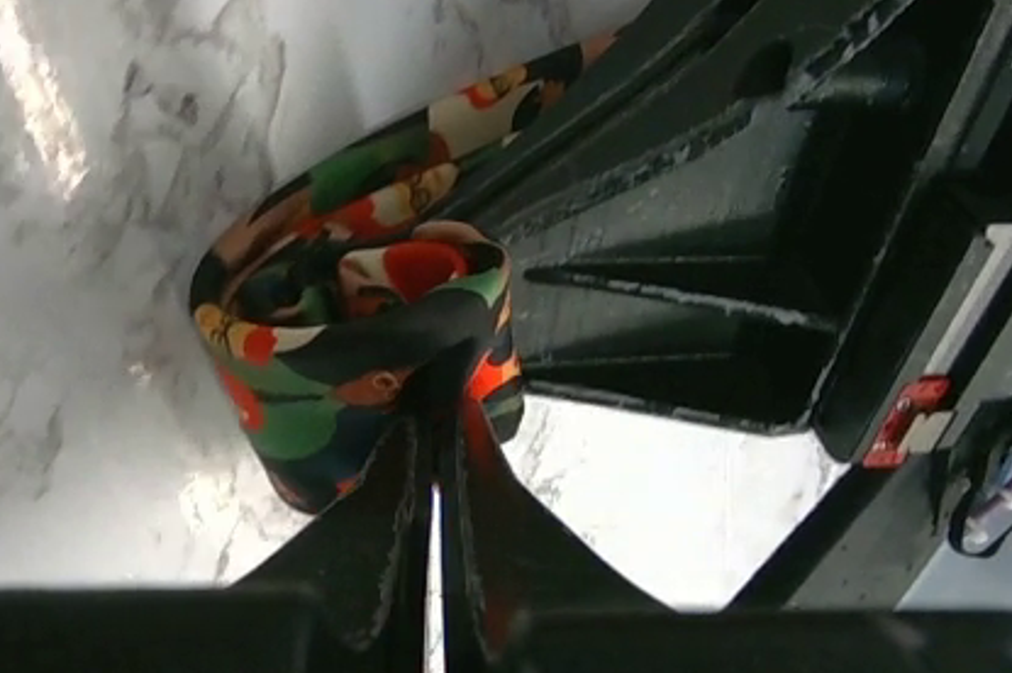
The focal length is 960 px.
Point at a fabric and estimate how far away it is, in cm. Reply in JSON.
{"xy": [332, 291], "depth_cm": 14.0}
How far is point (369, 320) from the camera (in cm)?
13.0
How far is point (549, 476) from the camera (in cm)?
24.2
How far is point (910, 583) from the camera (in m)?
0.517
